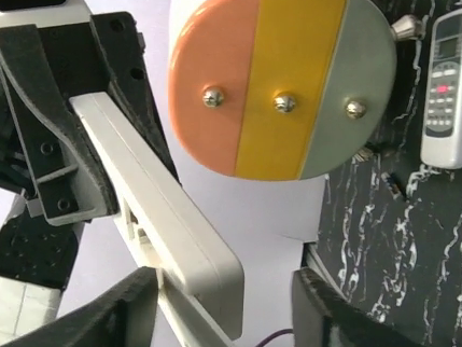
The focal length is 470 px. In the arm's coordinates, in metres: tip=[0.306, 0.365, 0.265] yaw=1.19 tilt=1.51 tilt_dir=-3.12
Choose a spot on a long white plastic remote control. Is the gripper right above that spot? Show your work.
Long white plastic remote control: pixel (452, 54)
Spot straight below the gripper: right of the picture
Gap right in the picture ≈ -0.156 m
Gap up in the picture ≈ 0.224 m
Picture right, in the arm's axes = (cos(yaw), sin(yaw)) = (cos(1.19), sin(1.19)) = (0.372, 0.928)
Picture up, in the arm's axes = (-sin(yaw), cos(yaw)) = (-0.928, 0.372)
Move = gap right × picture right + gap up × picture up = -0.156 × (0.372, 0.928) + 0.224 × (-0.928, 0.372) = (-0.266, -0.061) m
Target = tip + move = (0.306, 0.365) + (-0.266, -0.061) = (0.040, 0.304) m
Length of the move = √((-0.266)² + (-0.061)²) = 0.273 m
Lined up (within 0.02 m)? 0.273 ≥ 0.02, so no
